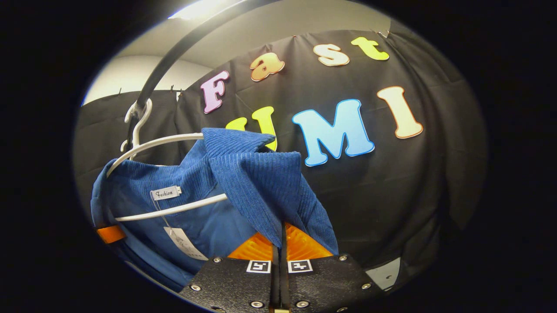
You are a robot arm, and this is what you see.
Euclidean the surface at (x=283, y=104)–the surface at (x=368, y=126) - 45.5 centimetres
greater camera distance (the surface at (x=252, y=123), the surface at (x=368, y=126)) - the surface at (x=252, y=123)
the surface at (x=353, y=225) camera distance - 59.2 centimetres
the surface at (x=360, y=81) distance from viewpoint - 53.5 centimetres
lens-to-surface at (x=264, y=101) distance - 71.6 centimetres
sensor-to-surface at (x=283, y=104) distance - 68.7 centimetres
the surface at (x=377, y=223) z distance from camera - 53.4 centimetres
